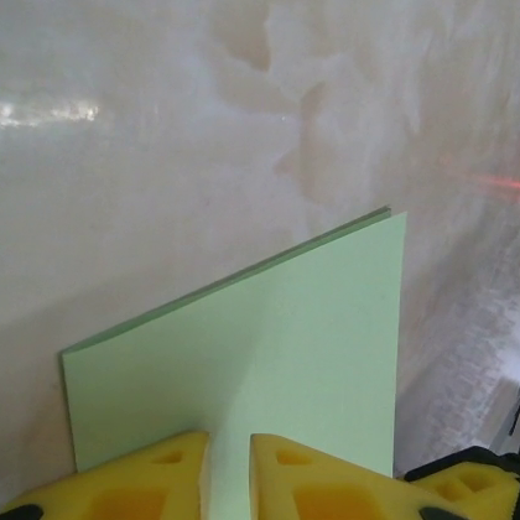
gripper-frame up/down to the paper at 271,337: Up: 1.6 cm.
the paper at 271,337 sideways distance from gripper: Right: 0.9 cm.
